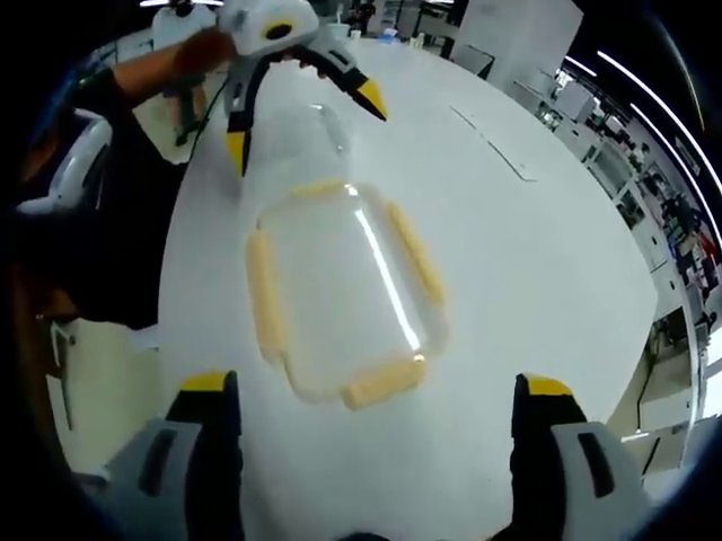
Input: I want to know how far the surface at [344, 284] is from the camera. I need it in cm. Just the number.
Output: 21.0
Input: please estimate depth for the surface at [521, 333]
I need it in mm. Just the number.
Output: 215
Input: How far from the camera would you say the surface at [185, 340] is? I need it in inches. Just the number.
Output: 6.4
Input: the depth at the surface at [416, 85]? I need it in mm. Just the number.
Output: 535
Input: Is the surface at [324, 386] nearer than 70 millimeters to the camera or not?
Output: Nope.
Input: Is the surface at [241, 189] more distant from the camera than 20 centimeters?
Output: Yep.
